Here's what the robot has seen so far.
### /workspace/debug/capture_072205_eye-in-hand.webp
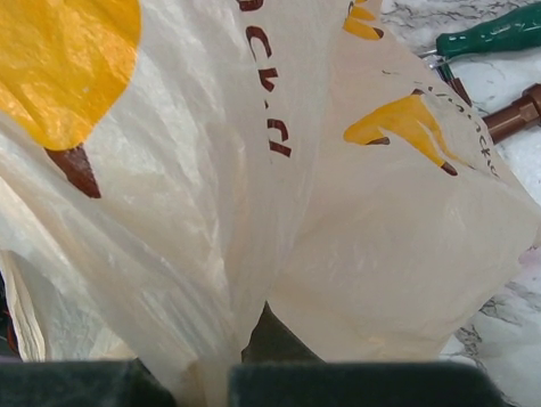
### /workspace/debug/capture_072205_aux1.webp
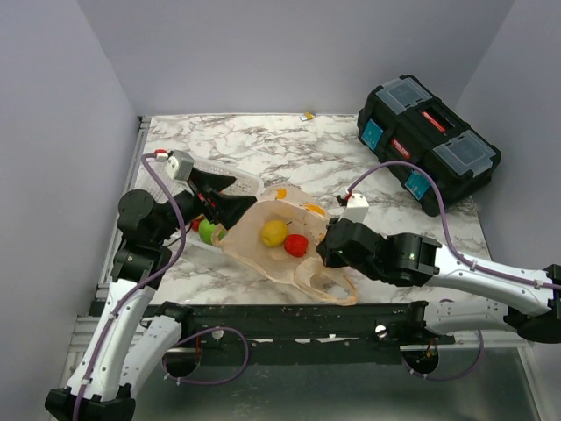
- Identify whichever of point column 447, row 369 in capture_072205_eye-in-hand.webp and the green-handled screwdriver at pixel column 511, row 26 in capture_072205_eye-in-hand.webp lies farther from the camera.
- the green-handled screwdriver at pixel column 511, row 26 in capture_072205_eye-in-hand.webp
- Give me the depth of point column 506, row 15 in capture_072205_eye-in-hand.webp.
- 291 millimetres
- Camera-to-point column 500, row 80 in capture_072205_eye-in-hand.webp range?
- 308 millimetres
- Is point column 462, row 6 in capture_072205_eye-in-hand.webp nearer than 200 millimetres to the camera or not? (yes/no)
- no
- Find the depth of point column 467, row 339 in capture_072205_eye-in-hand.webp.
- 310 millimetres
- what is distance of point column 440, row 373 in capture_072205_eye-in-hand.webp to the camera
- 33 millimetres
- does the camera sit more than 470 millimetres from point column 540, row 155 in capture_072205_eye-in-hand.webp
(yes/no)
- no
